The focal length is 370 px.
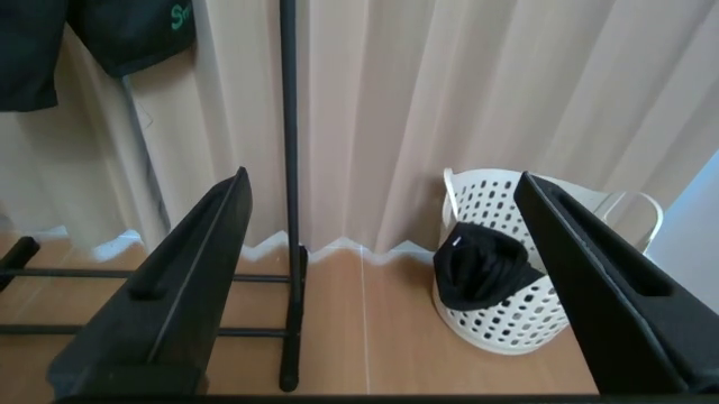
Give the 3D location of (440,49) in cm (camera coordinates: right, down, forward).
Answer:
(16.9, -30.9, 74.3)

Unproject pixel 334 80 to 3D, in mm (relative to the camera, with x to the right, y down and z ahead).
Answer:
(-51, -262, 788)

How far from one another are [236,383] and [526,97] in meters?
0.91

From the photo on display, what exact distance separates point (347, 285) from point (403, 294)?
0.16 m

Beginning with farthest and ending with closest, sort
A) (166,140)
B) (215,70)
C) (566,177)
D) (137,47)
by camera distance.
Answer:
(566,177)
(166,140)
(215,70)
(137,47)

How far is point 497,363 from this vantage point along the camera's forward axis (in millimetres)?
896

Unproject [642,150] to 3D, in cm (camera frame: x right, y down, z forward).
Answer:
(70.6, -12.7, 90.4)

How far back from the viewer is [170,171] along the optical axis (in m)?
0.89

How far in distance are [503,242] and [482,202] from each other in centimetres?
30.4

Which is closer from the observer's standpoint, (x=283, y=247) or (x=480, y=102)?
(x=480, y=102)

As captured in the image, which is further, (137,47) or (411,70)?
(411,70)

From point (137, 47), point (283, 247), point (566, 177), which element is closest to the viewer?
point (137, 47)

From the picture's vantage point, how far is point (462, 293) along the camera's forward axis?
27.76 inches

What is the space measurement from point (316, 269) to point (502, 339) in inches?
20.62

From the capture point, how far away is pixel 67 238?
1066mm

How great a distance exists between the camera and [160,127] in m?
0.82

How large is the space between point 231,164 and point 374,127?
1.161 feet

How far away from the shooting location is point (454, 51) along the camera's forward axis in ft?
2.53

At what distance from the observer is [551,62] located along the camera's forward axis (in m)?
0.78

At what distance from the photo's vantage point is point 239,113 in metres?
0.82

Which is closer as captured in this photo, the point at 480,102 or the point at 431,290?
the point at 480,102

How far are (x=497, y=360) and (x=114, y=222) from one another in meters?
1.10

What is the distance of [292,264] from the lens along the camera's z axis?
2.729 feet
